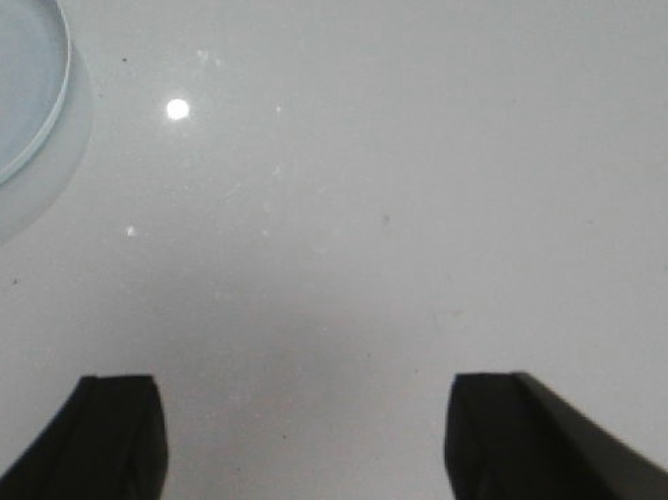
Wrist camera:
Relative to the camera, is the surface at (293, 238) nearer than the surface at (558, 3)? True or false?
true
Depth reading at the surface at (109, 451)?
8.9 cm
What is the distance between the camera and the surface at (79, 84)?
38.6 cm
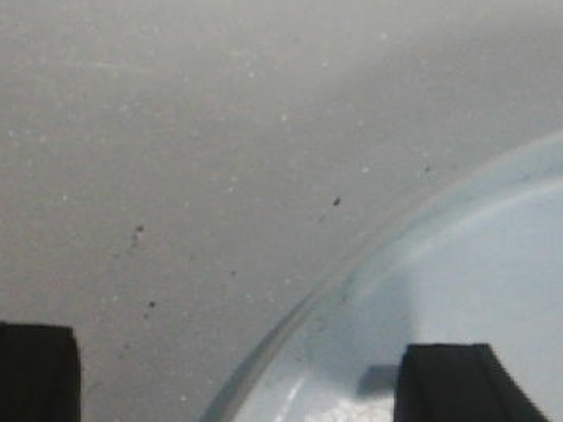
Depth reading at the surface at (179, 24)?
12.7 cm
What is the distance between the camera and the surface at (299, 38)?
13.1 cm
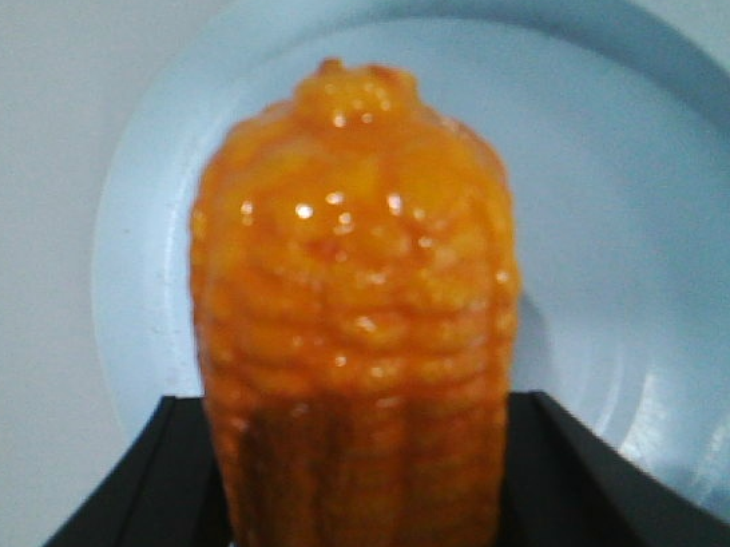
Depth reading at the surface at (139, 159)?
19.9 cm
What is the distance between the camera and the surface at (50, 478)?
24.6 cm
